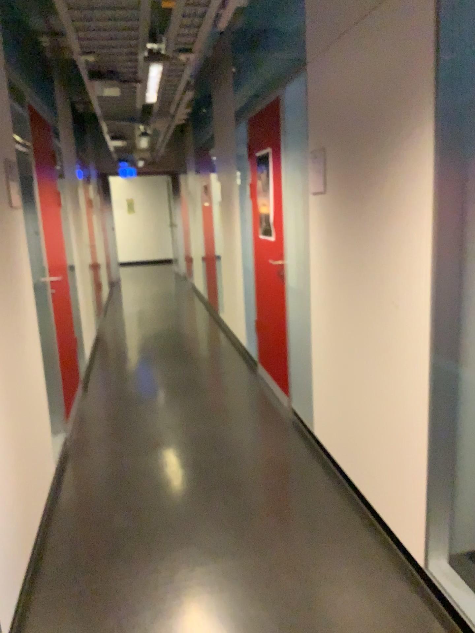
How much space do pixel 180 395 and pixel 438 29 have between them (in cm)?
314

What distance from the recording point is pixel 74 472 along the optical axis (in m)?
3.06

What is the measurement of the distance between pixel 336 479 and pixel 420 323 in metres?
1.26

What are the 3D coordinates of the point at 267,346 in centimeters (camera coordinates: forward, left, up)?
(403, -23, -28)

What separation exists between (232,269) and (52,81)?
2144mm

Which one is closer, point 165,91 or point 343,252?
point 343,252

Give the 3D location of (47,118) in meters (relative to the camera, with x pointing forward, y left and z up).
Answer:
(4.24, 1.50, 1.51)

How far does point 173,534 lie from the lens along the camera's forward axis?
244 centimetres

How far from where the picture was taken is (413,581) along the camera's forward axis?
2.10 m

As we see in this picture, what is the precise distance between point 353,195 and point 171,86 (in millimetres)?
2002

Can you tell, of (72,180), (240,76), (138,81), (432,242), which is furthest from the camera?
(240,76)

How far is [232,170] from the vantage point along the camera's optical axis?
4703mm

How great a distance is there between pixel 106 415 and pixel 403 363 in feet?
8.43

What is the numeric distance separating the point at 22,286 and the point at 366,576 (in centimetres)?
192

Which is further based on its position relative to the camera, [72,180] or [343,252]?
[72,180]

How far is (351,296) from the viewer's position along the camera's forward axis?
8.09ft

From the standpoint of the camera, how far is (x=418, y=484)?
200cm

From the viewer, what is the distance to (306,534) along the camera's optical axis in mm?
2396

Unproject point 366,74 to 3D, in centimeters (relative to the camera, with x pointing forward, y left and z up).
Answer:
(211, -51, 93)

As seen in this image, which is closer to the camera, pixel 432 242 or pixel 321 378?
pixel 432 242

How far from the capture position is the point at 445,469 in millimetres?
1954

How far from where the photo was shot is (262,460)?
311cm

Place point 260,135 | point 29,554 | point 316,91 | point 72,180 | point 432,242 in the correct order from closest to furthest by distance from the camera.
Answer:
point 432,242 < point 29,554 < point 316,91 < point 260,135 < point 72,180
